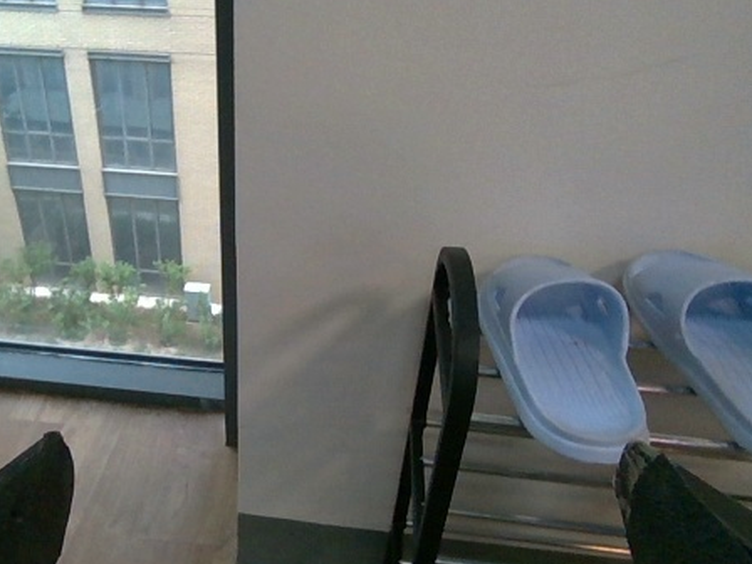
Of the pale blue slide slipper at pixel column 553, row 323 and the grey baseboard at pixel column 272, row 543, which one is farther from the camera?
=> the grey baseboard
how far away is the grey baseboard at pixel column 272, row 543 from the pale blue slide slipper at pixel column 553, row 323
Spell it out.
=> four hundred sixty millimetres
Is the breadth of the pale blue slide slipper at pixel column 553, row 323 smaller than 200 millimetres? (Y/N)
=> Y
